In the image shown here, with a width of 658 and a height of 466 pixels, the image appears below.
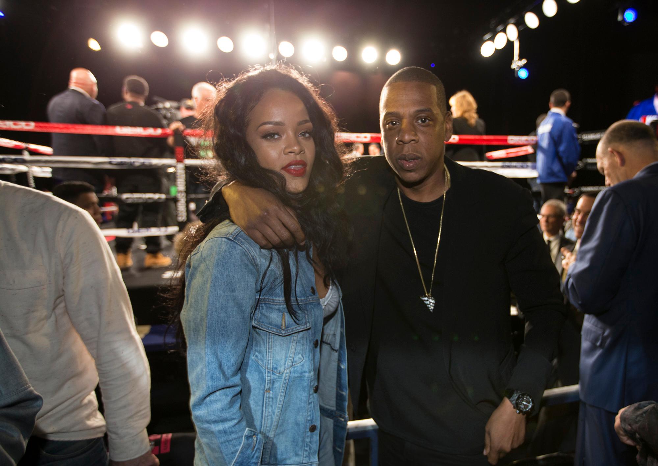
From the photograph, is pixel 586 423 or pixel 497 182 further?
pixel 586 423

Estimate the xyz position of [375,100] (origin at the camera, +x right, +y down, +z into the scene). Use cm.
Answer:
(101, -284, 800)

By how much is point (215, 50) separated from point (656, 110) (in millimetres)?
7837

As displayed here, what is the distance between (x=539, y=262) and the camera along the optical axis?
1467 millimetres

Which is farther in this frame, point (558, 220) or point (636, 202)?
point (558, 220)

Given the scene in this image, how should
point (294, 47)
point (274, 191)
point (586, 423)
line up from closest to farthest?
point (274, 191), point (586, 423), point (294, 47)

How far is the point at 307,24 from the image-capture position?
6.46m

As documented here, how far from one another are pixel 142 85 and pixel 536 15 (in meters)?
5.78

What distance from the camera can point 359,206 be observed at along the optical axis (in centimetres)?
167

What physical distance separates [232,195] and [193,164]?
3.13 metres

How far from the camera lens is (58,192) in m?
2.76

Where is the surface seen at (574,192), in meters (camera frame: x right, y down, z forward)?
(4.04, -0.67, 6.12)

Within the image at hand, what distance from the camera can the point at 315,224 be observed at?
1.40m

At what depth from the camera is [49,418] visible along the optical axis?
122 centimetres

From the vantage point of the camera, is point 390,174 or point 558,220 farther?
point 558,220

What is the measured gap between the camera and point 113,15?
3.09 meters

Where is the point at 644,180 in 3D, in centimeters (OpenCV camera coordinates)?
(158, -26, 186)

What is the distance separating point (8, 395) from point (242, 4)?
6.86 m

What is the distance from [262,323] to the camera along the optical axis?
1.18 metres

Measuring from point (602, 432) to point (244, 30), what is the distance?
6548 mm

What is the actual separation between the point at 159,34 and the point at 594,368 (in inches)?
206

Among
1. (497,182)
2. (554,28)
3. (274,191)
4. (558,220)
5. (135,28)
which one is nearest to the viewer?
(274,191)

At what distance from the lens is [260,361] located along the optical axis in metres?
1.17
